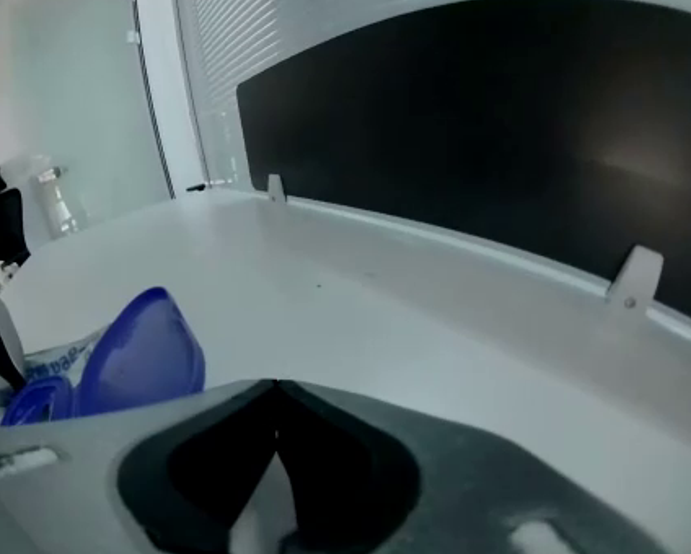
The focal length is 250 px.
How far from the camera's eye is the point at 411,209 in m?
0.29

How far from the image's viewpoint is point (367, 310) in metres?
0.20

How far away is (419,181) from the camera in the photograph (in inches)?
10.40

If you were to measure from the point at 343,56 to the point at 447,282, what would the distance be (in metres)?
0.28

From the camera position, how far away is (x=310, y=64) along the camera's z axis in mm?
266

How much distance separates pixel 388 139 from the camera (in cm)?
26.1

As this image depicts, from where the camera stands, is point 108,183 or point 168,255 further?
point 108,183

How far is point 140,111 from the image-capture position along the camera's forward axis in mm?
924

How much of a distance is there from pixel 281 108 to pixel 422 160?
0.826ft

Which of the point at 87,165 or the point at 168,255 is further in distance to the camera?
the point at 87,165

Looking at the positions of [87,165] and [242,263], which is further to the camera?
[87,165]

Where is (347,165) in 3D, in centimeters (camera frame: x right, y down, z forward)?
(0.8, -14.8, 31.4)

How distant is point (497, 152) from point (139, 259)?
1.449 feet

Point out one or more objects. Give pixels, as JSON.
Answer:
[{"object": "long black panel", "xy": [538, 131]}]

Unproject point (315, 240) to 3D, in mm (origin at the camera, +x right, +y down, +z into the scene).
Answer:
(-36, -45, 302)

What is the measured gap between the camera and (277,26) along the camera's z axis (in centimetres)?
30.0

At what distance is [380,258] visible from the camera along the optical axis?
261 mm

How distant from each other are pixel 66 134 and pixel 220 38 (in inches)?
51.61
